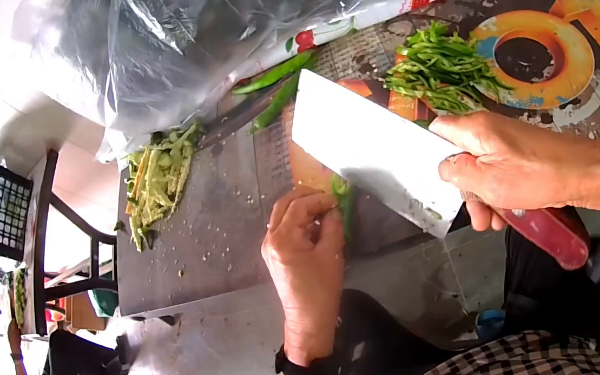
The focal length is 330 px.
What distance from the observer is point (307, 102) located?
30.5cm

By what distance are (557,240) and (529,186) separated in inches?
2.55

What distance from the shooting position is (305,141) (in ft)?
1.083

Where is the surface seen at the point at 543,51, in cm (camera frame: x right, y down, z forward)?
(25.3, -14.8, 26.3)

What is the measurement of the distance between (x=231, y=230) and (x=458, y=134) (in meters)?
0.285

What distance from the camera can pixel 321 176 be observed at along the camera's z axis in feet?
1.160

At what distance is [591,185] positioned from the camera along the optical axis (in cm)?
13.0

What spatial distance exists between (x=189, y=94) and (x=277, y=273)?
26.4 cm

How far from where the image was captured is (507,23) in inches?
11.48

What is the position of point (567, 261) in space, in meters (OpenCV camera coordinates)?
(0.185, 0.057, 0.175)

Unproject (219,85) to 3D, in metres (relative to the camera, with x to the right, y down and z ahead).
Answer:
(-0.115, -0.135, 0.431)

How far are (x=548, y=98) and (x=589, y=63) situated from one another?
76mm

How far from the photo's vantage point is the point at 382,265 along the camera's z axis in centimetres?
102.6

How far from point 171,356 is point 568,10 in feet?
5.862

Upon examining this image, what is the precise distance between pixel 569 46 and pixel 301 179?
13.36 inches

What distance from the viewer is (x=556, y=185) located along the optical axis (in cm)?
14.3

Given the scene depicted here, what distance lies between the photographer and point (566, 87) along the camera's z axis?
24.0cm

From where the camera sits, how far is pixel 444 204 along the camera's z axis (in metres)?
0.242
